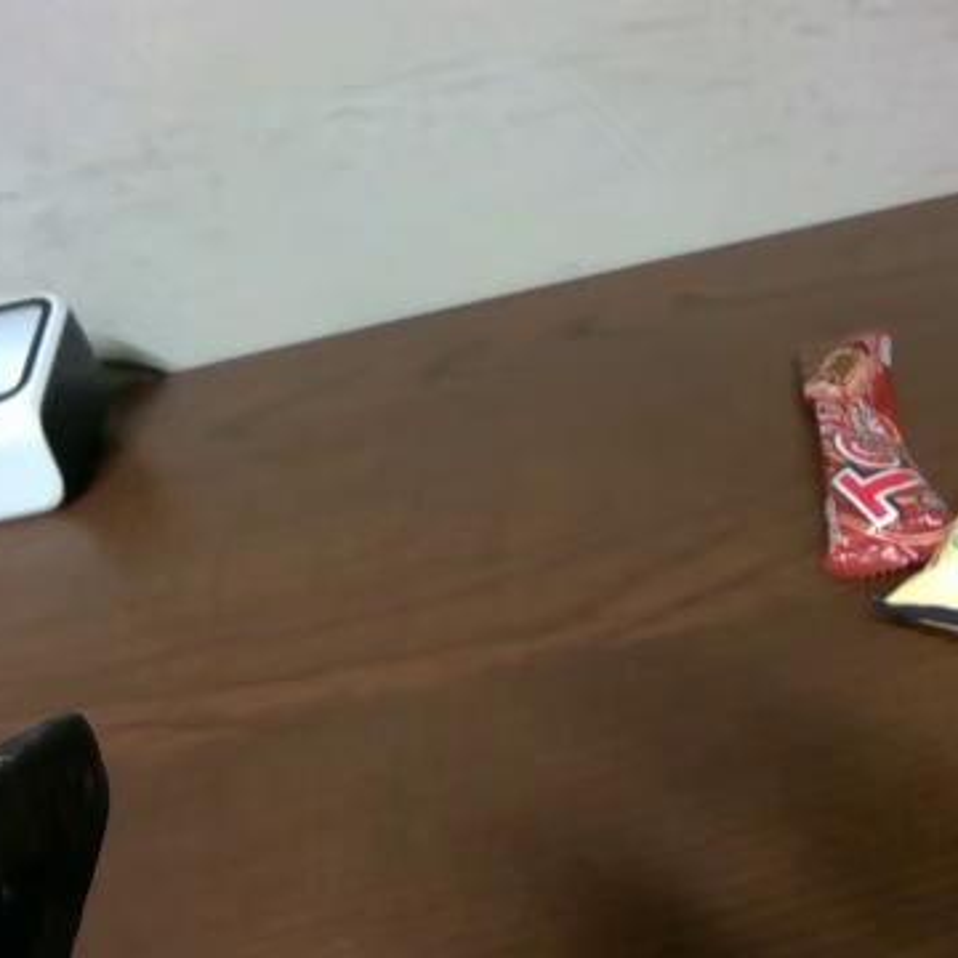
1. How far left/right must the TCP travel to sit in line with the red bar at x=871, y=459 (m)? No need to be exact. Just the number. Positive means right.
0.14
2. Along the tool's pointing axis, how far past the tip is the red bar at x=871, y=459 (m)? No need to be exact. Just the number.
0.25
